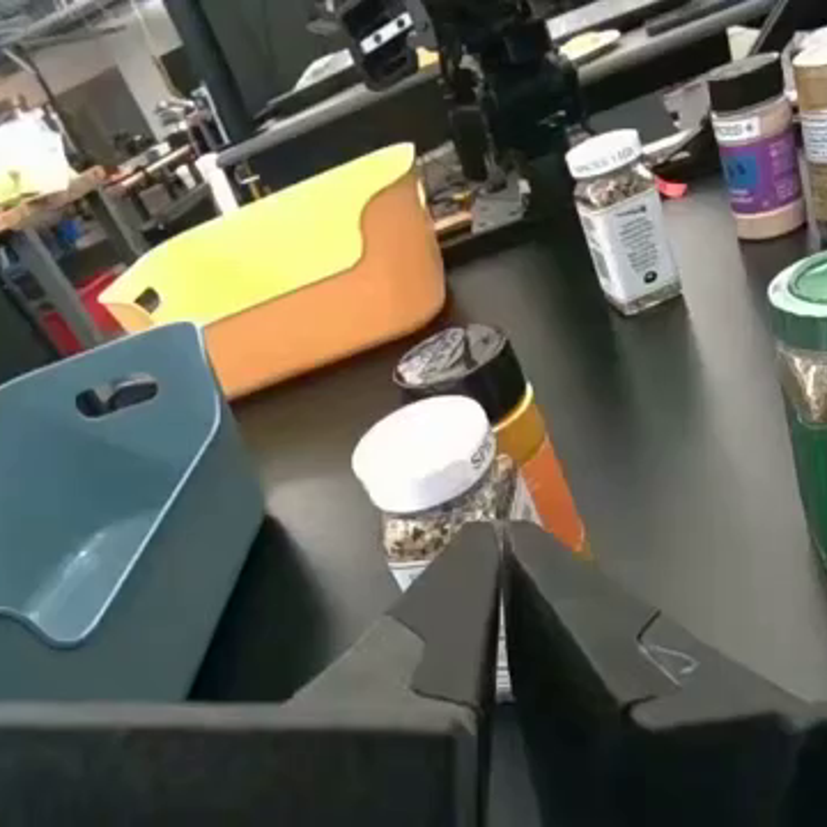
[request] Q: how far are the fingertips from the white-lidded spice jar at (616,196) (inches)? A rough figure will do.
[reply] I estimate 15in.
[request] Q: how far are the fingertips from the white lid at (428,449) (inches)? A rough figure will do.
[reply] I estimate 5in.
